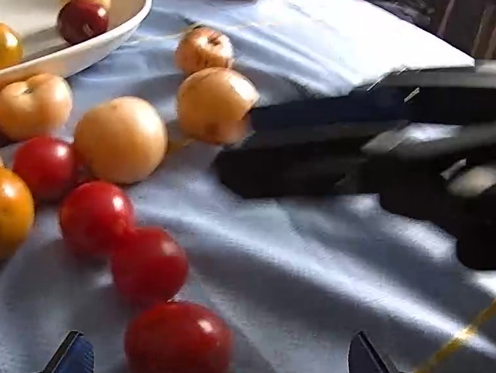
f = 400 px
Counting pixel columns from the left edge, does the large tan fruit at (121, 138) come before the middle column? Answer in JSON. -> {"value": "yes"}
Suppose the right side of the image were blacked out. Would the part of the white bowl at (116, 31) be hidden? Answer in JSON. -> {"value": "no"}
